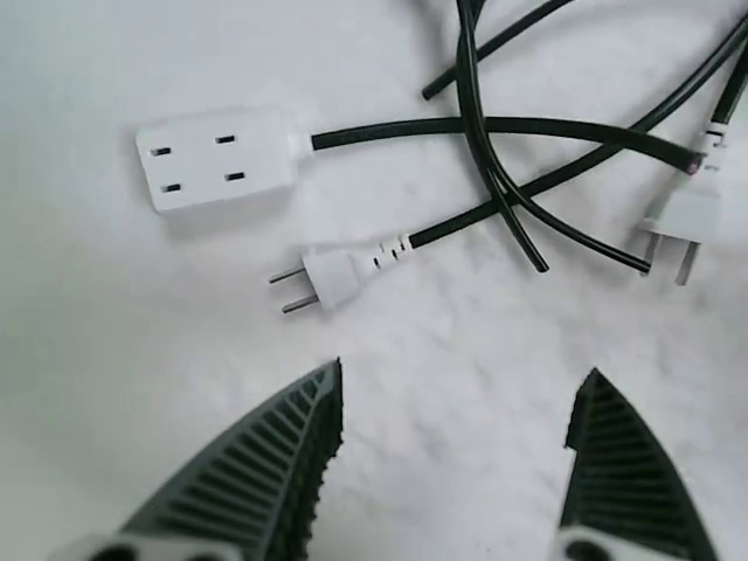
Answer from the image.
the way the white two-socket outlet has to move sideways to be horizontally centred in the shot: right.
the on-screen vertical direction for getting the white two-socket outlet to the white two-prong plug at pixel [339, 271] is down
